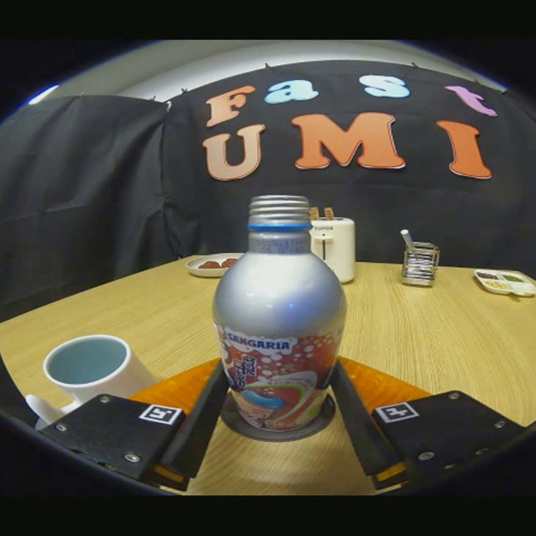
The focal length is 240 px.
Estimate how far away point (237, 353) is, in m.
0.112
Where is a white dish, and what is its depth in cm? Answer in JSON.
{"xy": [208, 272], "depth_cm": 64.2}
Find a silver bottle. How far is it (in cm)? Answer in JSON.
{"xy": [281, 295], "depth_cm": 10.1}
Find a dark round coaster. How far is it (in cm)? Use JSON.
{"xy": [234, 421], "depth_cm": 15.4}
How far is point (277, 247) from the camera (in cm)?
10.9
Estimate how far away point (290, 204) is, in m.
0.107
